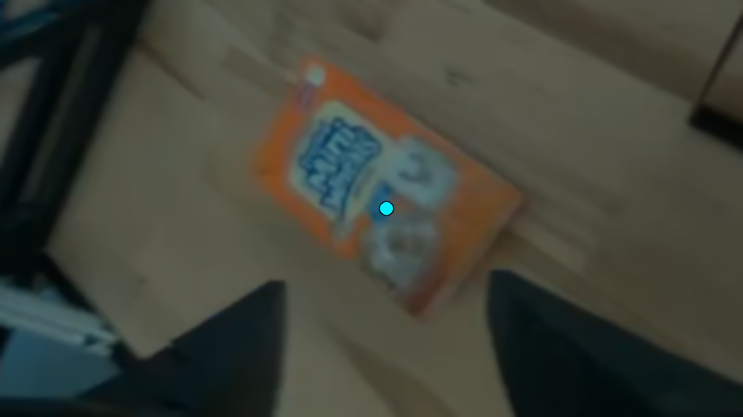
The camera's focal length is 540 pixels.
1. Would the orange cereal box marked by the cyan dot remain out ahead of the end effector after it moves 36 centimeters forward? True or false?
False.
